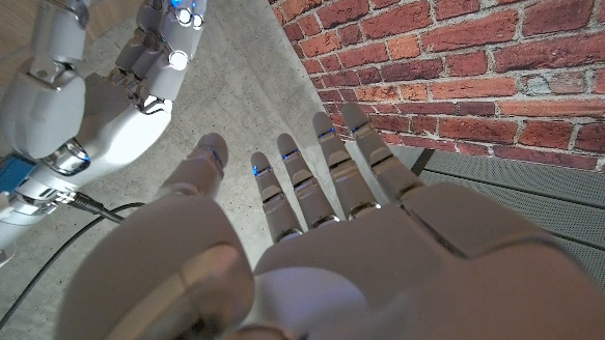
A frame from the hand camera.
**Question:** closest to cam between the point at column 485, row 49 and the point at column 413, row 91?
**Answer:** point at column 485, row 49

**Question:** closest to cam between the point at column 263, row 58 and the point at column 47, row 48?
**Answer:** point at column 47, row 48

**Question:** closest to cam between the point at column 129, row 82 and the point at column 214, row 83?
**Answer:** point at column 129, row 82

